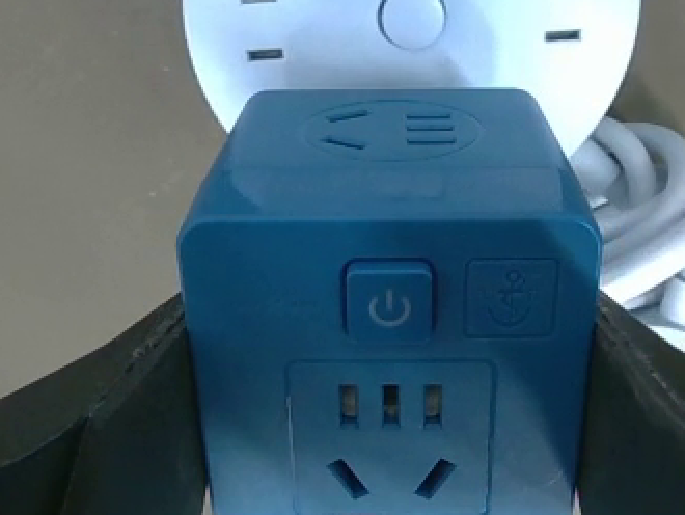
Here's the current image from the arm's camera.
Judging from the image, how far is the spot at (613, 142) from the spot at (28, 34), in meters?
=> 0.150 meters
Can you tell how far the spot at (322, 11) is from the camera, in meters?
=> 0.173 meters
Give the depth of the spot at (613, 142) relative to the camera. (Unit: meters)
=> 0.198 meters
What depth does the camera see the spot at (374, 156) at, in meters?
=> 0.125 meters
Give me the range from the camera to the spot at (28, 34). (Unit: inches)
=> 8.1 inches
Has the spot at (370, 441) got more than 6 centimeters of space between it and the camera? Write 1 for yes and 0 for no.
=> 1
